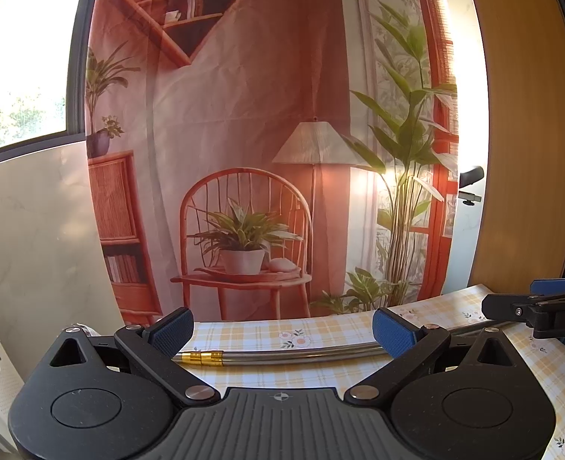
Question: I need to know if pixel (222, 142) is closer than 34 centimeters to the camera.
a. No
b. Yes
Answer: a. No

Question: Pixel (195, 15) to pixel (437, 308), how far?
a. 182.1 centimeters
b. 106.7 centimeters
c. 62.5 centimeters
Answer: b. 106.7 centimeters

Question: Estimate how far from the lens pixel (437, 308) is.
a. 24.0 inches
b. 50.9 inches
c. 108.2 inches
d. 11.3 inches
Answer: a. 24.0 inches

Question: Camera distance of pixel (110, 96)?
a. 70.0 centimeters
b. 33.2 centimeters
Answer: a. 70.0 centimeters

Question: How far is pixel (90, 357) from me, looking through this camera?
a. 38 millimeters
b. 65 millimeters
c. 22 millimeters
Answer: b. 65 millimeters

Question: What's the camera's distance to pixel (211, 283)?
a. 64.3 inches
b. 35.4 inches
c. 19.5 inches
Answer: b. 35.4 inches

